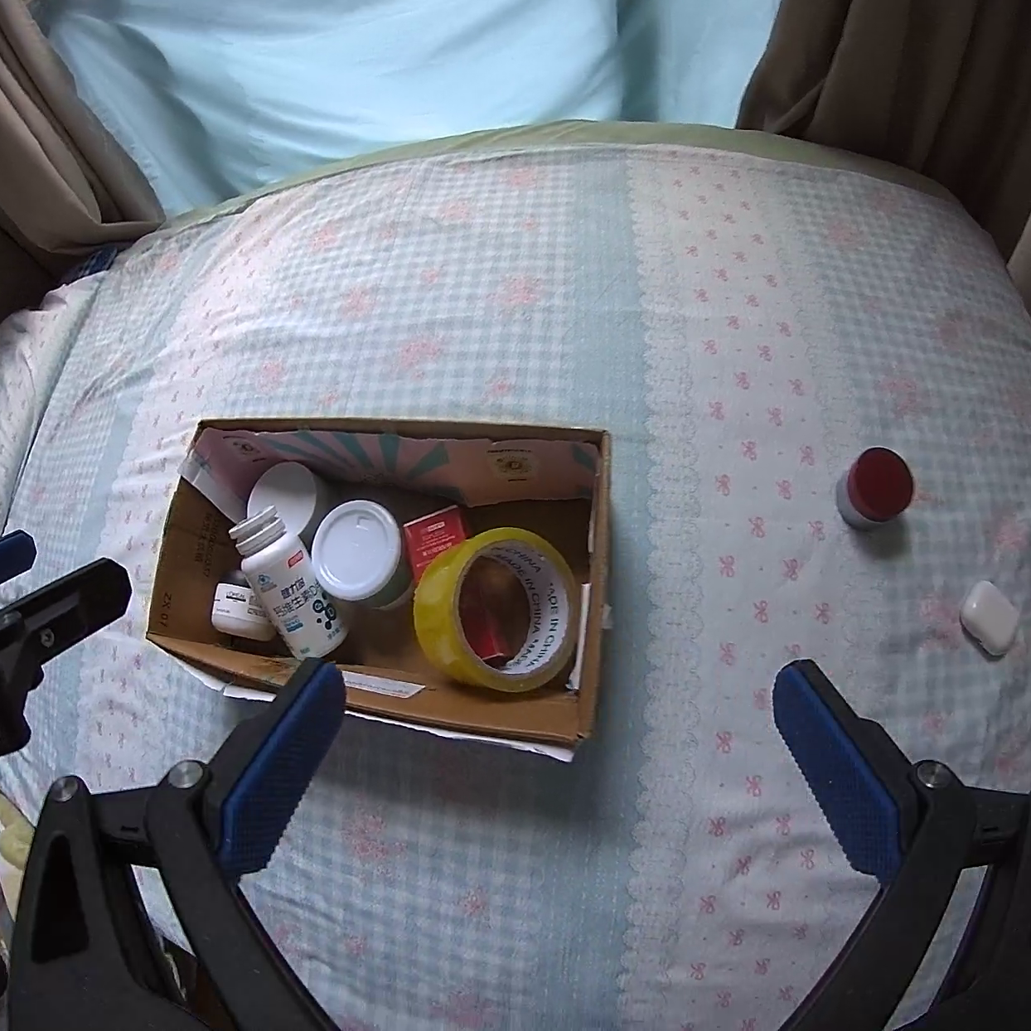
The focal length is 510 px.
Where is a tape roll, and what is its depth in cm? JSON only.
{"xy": [543, 573], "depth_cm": 30.3}
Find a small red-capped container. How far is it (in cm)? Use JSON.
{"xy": [874, 490], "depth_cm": 29.3}
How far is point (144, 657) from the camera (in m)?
0.345
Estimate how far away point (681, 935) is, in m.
0.243
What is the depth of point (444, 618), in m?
0.255
